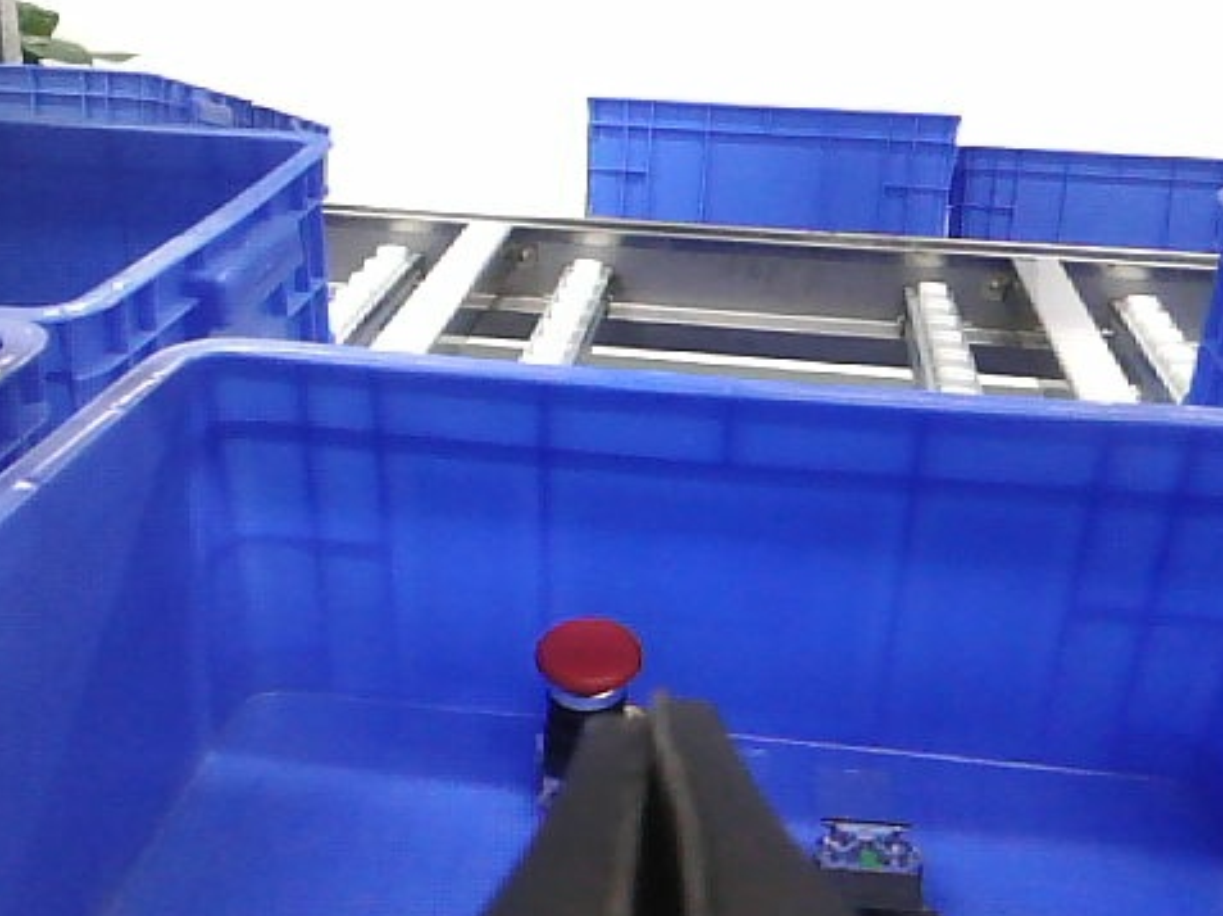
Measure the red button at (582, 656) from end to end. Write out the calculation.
Real size ≈ 3.7 cm
Edges: (537, 656), (642, 656)
Size in pixels = 642 − 537 = 105 px
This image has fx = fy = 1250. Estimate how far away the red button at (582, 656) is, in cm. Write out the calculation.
Distance = focal length × real size / size in pixels = 1250 × 3.7 / 105 = 44.0 cm
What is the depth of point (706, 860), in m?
0.09
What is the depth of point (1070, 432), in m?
0.44
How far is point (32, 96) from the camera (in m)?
1.00
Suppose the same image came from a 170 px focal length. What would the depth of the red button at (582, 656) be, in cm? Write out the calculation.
Distance = focal length × real size / size in pixels = 170 × 3.7 / 105 = 6.0 cm
